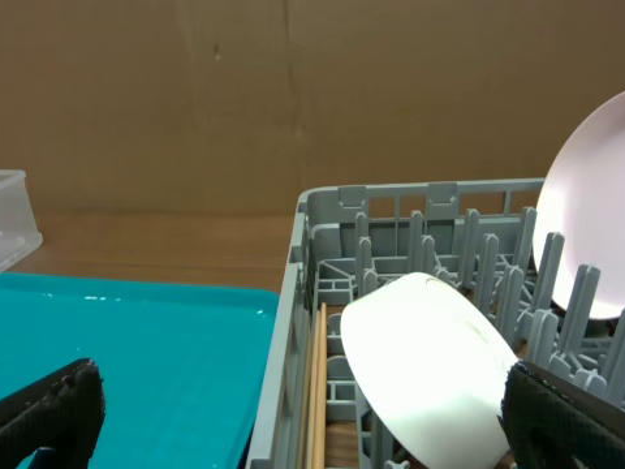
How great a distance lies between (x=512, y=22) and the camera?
0.501 metres

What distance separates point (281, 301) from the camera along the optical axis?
0.897 ft

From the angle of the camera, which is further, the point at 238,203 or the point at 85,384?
the point at 238,203

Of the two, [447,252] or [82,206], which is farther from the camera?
[82,206]

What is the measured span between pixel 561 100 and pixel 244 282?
451mm

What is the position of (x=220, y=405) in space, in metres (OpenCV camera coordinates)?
(-0.071, 0.132, 0.323)

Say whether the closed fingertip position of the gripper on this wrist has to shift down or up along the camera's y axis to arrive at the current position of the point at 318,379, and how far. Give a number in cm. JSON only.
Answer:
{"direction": "down", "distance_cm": 6.9}

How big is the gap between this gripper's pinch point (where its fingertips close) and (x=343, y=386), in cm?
22.9

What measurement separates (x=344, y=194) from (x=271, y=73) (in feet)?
0.722

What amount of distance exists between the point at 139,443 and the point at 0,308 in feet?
0.945

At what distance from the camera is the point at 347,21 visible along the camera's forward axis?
52.4 centimetres

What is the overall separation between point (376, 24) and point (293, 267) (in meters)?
0.364

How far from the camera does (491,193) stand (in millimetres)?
482

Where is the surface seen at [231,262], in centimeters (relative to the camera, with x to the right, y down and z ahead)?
(-10.4, 3.5, 53.6)

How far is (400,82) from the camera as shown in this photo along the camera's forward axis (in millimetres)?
546

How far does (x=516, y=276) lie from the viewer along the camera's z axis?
307mm

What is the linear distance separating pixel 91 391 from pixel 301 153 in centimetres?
53.9

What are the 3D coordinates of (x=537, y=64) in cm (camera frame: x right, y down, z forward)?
(27.4, -20.7, 51.7)

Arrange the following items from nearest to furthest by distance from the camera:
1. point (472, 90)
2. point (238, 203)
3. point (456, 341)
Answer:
point (456, 341), point (472, 90), point (238, 203)

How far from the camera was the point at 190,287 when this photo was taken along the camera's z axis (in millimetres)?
453

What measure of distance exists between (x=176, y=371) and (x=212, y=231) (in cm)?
29.1

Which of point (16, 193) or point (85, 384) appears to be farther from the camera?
point (16, 193)

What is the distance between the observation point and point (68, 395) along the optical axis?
0.081m

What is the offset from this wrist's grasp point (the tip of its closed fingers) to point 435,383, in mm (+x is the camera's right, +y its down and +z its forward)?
(60, 36, 105)

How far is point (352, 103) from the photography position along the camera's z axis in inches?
22.29

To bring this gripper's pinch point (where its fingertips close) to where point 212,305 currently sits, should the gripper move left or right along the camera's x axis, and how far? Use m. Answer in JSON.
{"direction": "left", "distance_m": 0.103}

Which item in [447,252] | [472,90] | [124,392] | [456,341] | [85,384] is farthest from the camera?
[472,90]
